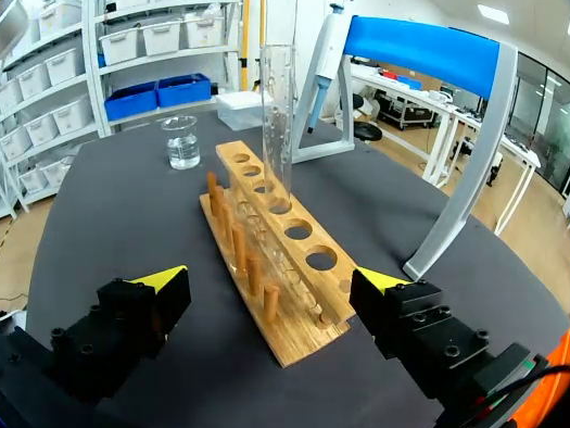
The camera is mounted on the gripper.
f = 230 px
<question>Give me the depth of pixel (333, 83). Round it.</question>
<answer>It's roughly 8 ft from the lens.</answer>
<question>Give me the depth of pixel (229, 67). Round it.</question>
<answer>It's roughly 6 ft from the lens.</answer>
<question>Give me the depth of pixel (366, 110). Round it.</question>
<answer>It's roughly 8 ft from the lens.</answer>
